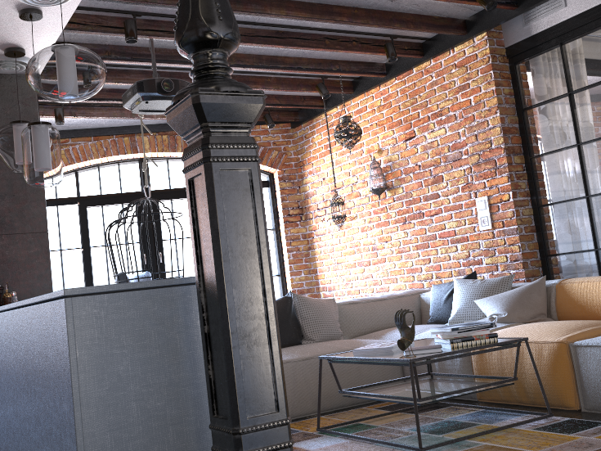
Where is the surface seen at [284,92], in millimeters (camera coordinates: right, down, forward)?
(-163, -1317, 7175)

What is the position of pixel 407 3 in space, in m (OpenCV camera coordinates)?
(0.77, -1.60, 5.25)

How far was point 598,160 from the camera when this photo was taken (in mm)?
5109

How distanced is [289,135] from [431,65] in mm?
2315

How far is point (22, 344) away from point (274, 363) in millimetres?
1053

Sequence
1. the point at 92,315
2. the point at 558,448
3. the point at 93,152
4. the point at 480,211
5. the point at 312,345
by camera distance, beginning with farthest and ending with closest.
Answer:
the point at 93,152 > the point at 480,211 > the point at 312,345 > the point at 558,448 > the point at 92,315

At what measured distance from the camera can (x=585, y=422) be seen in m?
3.47

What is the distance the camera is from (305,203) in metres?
7.99

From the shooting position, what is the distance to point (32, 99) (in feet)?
15.6

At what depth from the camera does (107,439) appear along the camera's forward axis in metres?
1.83

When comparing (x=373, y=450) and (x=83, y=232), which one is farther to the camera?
(x=83, y=232)

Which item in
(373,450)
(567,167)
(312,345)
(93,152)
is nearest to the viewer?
(373,450)

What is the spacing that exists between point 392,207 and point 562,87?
6.37 ft

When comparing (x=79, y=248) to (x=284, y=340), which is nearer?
(x=284, y=340)

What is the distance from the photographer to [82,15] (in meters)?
4.66

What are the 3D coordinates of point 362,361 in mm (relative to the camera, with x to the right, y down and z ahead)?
(309, 677, 3659)

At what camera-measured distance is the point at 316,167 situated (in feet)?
25.5

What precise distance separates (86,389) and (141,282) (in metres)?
0.30

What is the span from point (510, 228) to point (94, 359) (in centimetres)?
428

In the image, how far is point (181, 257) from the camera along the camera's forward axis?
148 ft

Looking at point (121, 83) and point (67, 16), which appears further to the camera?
point (121, 83)

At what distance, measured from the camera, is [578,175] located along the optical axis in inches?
207

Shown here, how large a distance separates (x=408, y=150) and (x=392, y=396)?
3.36 m
